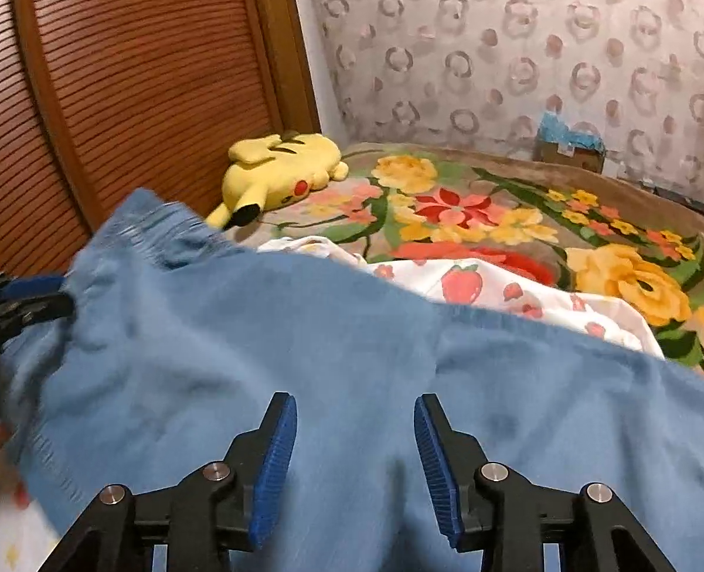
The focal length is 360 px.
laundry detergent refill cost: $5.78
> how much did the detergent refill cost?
$5.78
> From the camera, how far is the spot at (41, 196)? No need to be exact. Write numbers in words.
Fifty-five centimetres.
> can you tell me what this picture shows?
two grippers are near a piece of blue denim-like clothing on a bed with a floral blanket, with a yellow plush toy and a slatted wooden door behind it.
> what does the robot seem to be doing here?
handling or folding a garment
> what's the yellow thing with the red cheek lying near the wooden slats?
a pikachu plush toy
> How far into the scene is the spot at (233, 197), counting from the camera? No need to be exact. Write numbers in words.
Ninety-three centimetres.
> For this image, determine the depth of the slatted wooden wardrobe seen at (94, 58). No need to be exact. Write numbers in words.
Fifty-three centimetres.
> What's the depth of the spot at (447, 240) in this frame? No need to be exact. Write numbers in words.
Eighty-four centimetres.
